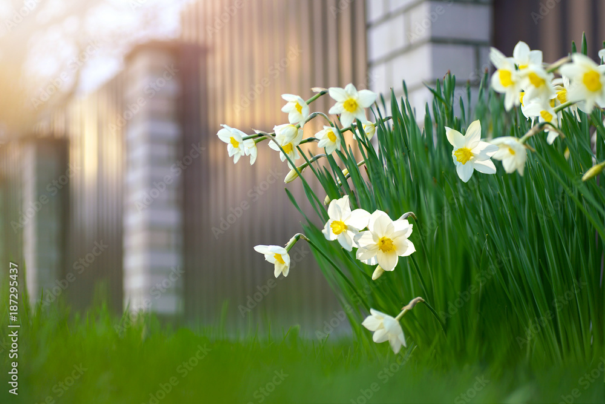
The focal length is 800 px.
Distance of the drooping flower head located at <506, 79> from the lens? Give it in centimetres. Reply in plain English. 97.2 cm from the camera.
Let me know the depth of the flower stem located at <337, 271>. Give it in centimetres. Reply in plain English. Maybe 112.2 cm.
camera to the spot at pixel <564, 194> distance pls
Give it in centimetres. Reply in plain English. I'd say 108.2 cm.
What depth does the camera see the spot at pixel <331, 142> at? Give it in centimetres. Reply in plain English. The spot at pixel <331, 142> sits about 116.3 cm away.
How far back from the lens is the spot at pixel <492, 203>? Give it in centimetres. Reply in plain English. The spot at pixel <492, 203> sits about 109.1 cm away.
